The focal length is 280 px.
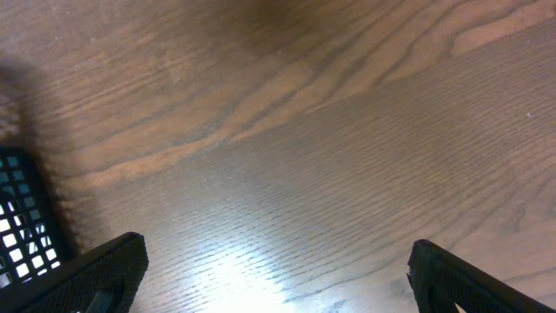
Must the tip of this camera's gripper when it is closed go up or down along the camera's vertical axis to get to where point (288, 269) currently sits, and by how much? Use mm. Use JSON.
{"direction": "down", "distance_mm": 74}

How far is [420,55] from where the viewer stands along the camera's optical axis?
0.850ft

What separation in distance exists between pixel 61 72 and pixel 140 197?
0.446 feet

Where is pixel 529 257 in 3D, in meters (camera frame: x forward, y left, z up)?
(0.269, -0.245, -0.099)

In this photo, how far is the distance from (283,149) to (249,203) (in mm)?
59

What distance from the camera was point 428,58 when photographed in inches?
10.21

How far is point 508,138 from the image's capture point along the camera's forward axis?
0.864 ft

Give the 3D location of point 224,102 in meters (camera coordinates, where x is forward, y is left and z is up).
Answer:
(0.260, 0.047, 0.049)

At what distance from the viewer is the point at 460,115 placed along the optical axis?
0.860 ft

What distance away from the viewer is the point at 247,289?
0.27 meters

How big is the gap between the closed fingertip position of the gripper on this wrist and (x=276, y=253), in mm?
183

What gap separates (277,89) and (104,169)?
17.9cm

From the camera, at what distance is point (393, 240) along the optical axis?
26.8cm

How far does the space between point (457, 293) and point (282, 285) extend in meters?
0.22

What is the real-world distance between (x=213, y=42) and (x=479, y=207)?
295 millimetres

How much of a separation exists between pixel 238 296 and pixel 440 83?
27.8cm

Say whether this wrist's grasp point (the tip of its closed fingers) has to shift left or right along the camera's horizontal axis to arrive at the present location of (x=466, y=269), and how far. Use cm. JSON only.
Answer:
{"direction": "right", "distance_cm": 4.9}

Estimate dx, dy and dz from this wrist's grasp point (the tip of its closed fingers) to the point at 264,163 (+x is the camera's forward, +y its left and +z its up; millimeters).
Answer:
(169, 10, 28)

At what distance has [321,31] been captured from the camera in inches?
10.14

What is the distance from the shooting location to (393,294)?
0.887 feet

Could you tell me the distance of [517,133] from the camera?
26.3 cm

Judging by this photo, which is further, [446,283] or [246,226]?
[246,226]

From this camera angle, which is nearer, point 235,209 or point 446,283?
point 446,283

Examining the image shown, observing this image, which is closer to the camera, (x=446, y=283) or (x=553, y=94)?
(x=446, y=283)

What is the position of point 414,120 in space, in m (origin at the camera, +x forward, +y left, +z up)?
(0.262, -0.130, 0.033)
